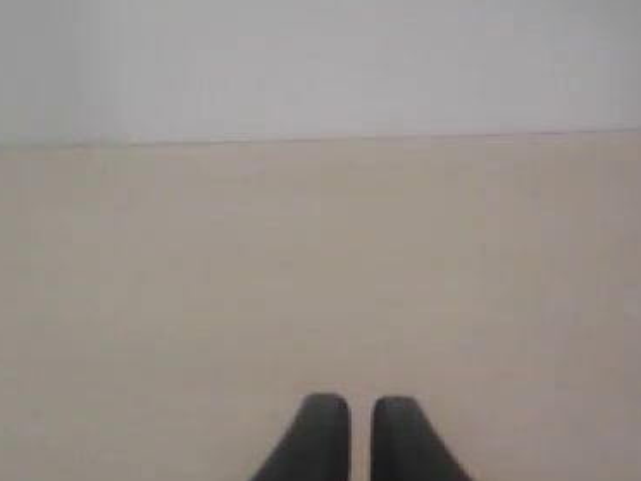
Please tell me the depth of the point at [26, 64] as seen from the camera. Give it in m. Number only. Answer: 0.638
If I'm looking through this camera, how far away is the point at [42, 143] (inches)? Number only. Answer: 26.6
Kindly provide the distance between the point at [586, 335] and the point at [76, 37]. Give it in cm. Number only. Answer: 41.4
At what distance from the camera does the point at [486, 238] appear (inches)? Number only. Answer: 19.9
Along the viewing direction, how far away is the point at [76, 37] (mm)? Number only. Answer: 620
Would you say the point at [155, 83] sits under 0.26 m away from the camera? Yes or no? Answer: No
